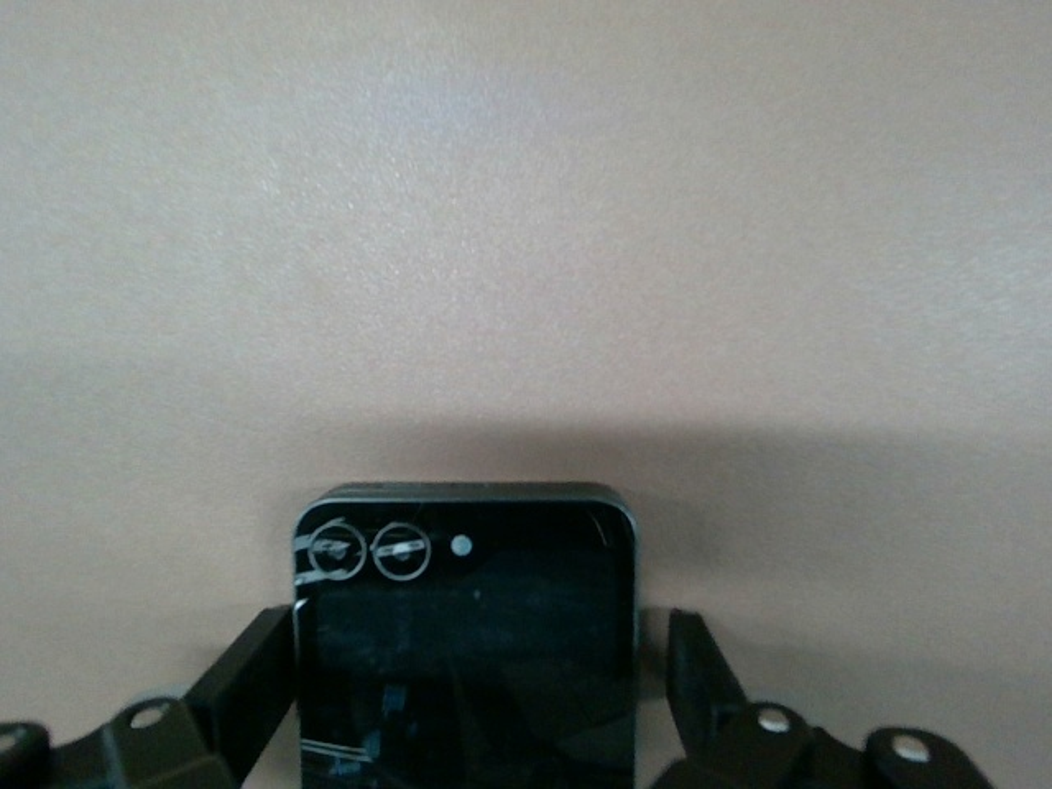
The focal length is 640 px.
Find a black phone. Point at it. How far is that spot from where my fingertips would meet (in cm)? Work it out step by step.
Where the fingertips would meet: at (488, 628), depth: about 16.4 cm
Black phone: at (469, 623), depth: about 12.9 cm
Ahead = object depth - fingertip depth = 12.9 - 16.4 = -3.5 cm
Right of the fingertips: about -0.2 cm
Down from the fingertips: about -1.4 cm
Distance = sqrt(ahead^2 + right^2 + down^2) = sqrt((-3.5)^2 + (-0.2)^2 + (-1.4)^2) = 3.8 cm
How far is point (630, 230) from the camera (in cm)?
14.0
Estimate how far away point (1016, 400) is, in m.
0.140
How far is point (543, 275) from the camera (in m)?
0.141
